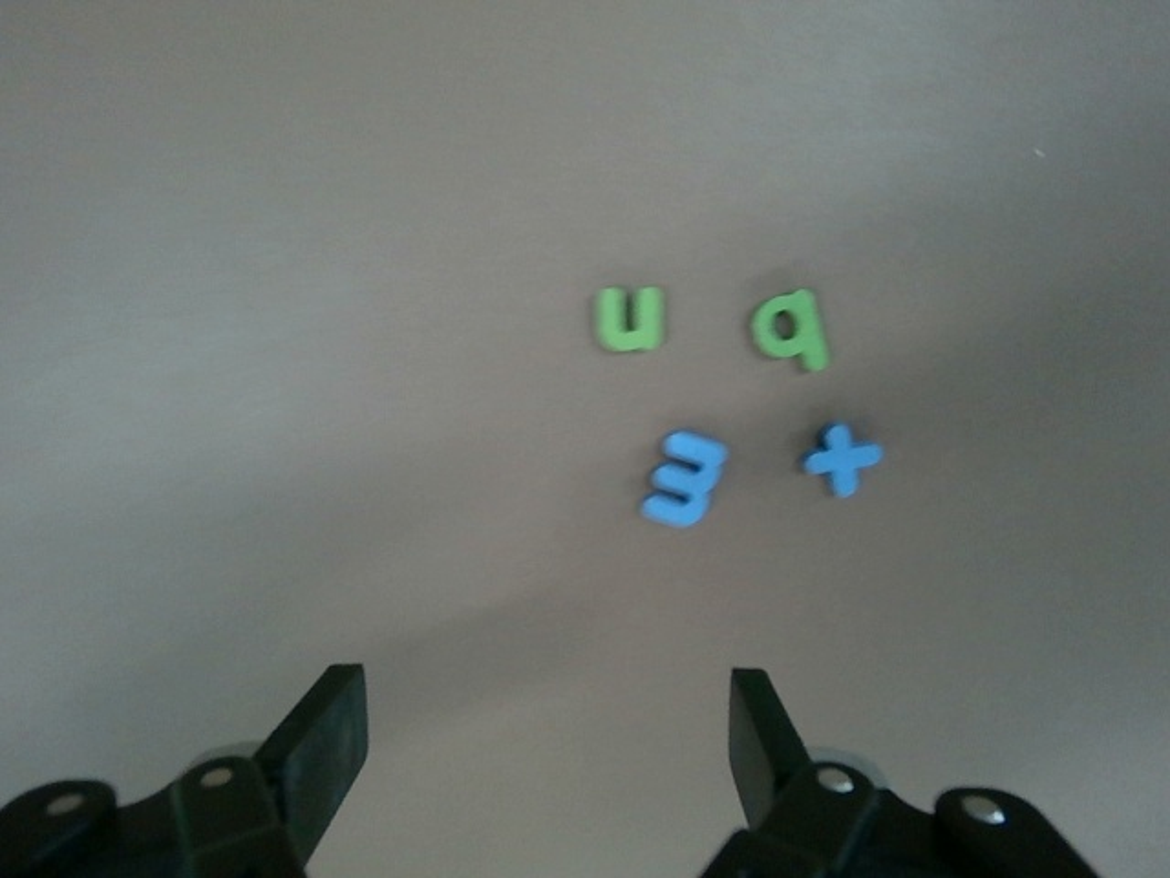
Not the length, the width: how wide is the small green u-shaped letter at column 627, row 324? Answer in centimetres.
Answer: 2.6 cm
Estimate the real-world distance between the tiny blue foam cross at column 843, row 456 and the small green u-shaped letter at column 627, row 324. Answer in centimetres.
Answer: 10.1 cm
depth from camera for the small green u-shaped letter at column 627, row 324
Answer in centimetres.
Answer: 27.8 cm
